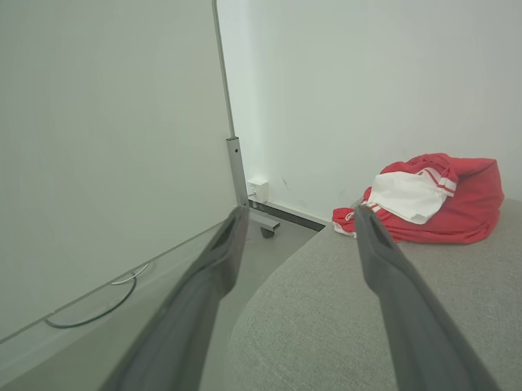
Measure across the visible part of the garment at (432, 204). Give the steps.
Actual size ~ 12.3 cm
Endpoints: (432, 242), (434, 153)
Size in the image = sqrt((434 - 432)**2 + (242 - 153)**2) = 89 px
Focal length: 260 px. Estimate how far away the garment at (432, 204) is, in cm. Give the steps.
Depth = focal length * actual size / size in the image = 260 * 12.3 / 89 = 35.9 cm
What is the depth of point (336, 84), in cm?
77.3
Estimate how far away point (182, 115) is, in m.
0.763
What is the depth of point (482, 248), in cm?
34.5
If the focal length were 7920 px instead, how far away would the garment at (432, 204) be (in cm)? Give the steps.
Depth = focal length * actual size / size in the image = 7920 * 12.3 / 89 = 1094.6 cm
